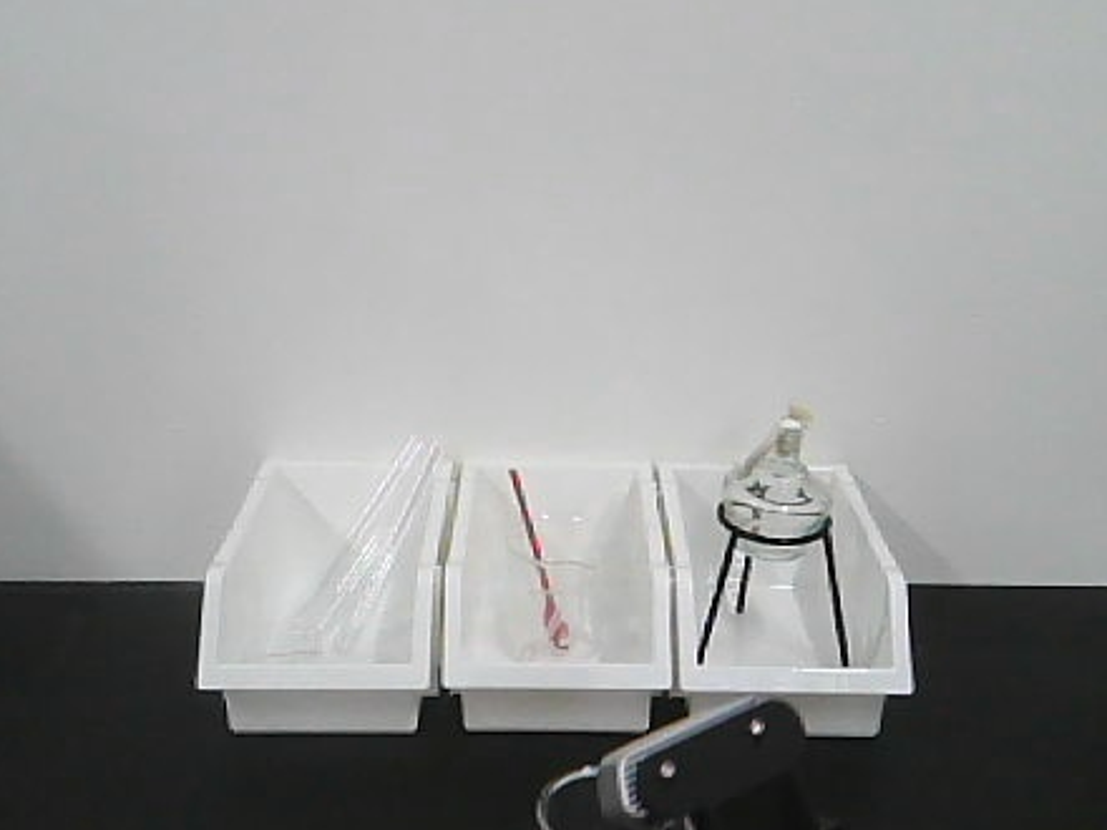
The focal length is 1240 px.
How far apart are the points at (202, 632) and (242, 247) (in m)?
0.300
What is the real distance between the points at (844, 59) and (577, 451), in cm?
35.5
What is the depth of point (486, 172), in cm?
91.6
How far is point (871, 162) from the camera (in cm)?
91.2
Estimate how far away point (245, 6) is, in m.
0.874
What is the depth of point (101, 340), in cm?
97.1
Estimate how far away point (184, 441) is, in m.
1.003
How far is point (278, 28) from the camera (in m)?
0.879
